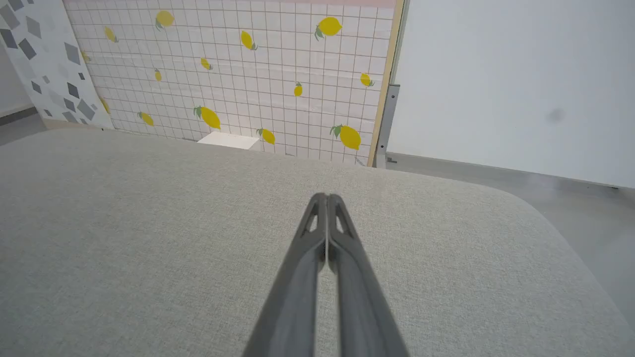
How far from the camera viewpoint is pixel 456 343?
0.20 meters

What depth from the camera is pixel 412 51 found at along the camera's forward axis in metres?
0.78

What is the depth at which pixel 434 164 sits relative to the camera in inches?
38.05

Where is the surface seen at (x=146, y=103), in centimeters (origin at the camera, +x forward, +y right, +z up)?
(95.9, -67.8, 29.5)

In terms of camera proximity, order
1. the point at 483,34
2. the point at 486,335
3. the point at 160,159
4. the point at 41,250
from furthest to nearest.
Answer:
1. the point at 483,34
2. the point at 160,159
3. the point at 41,250
4. the point at 486,335

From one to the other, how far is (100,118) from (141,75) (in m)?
0.36

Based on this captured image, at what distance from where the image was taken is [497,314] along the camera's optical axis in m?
0.23

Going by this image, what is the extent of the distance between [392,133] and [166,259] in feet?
2.82

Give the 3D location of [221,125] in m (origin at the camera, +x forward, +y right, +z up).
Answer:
(0.933, -0.364, 0.200)

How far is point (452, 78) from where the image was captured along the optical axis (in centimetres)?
79.1

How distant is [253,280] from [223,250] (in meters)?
0.05

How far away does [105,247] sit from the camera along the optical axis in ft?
0.84

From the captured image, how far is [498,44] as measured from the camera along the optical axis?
71.4 cm

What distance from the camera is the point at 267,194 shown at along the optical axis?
343 millimetres

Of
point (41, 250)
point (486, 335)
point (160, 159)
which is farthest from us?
point (160, 159)

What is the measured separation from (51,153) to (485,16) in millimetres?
1076

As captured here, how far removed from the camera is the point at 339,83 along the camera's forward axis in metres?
0.74

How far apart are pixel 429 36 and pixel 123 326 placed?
0.93m

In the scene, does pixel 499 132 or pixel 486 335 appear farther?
pixel 499 132

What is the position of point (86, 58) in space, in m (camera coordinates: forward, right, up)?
(0.909, -0.894, 0.463)

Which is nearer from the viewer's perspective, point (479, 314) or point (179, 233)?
point (479, 314)

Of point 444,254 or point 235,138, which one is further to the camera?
point 235,138

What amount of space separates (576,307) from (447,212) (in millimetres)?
158
